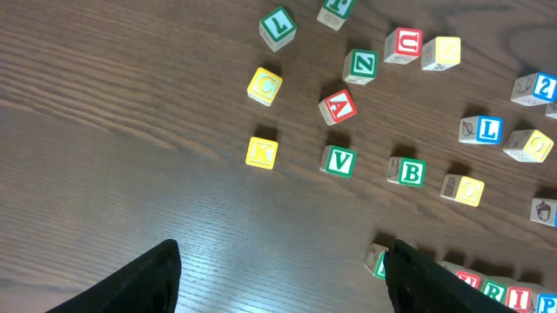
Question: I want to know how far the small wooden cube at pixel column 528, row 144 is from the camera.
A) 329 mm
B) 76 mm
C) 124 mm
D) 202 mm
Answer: A) 329 mm

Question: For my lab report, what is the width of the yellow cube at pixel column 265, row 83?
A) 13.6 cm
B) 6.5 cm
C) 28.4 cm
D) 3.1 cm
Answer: D) 3.1 cm

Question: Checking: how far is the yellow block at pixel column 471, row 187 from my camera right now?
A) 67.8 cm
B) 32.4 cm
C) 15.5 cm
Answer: B) 32.4 cm

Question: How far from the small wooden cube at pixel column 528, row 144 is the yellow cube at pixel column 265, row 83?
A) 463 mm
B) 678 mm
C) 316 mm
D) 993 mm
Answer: C) 316 mm

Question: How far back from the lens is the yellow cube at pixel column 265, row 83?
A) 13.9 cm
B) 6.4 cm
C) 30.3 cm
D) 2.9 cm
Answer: C) 30.3 cm

